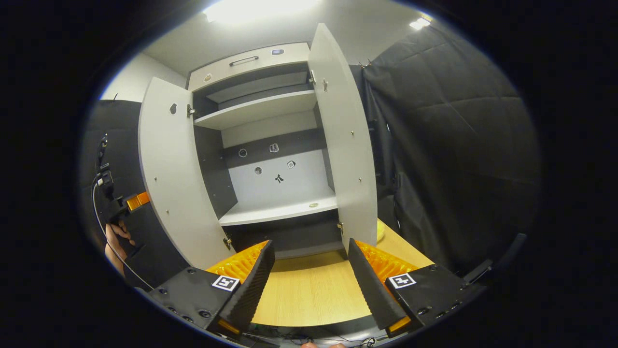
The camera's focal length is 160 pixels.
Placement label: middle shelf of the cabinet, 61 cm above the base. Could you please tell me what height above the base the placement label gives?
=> 61 cm
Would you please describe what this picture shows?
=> A wide-angle view from a gripper with two dark and orange fingers shows an open white and grey cabinet with shelves on a pale wooden surface, with dark sheeting hanging around it.
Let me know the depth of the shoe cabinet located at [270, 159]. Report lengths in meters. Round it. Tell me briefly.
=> 0.77 m, roughly.
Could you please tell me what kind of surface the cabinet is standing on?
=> The cabinet is standing on a pale, wood-coloured surface.
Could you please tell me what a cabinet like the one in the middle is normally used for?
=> Storing things
